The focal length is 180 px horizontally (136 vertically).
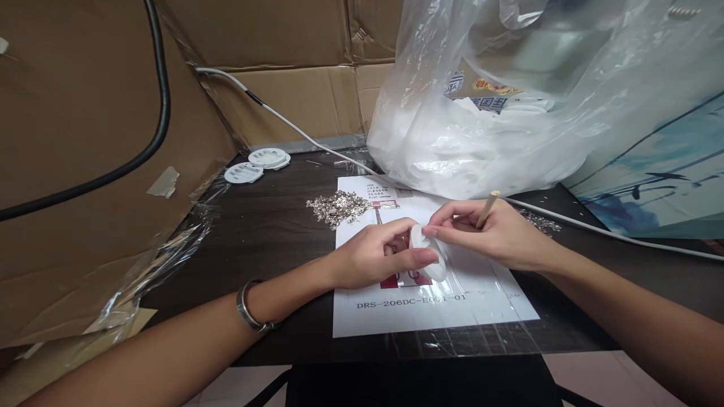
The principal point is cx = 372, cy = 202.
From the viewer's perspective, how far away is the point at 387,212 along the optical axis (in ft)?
0.923

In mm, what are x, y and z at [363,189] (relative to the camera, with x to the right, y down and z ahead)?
(-16, -31, 318)

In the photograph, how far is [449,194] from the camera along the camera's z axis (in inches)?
10.62

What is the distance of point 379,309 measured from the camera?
191 mm

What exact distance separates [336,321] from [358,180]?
268 mm

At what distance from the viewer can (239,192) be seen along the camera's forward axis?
13.09 inches

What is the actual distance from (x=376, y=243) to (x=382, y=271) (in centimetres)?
3.7

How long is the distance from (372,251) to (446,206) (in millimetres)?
97

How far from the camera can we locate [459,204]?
0.575 feet

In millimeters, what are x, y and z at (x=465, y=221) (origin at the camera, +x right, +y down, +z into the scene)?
(105, 27, 199)

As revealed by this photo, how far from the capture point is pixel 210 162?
0.331 m

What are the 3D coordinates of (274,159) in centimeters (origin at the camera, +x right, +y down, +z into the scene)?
(-19.6, -11.5, 35.8)

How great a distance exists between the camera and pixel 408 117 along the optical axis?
217 mm

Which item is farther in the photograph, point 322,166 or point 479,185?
point 322,166

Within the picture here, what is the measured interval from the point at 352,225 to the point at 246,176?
25.2 centimetres

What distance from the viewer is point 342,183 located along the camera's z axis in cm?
33.1

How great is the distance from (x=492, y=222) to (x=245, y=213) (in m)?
0.341

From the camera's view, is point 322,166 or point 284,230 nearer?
point 284,230

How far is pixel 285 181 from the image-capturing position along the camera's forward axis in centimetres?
34.5

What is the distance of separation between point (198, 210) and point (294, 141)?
0.246 m
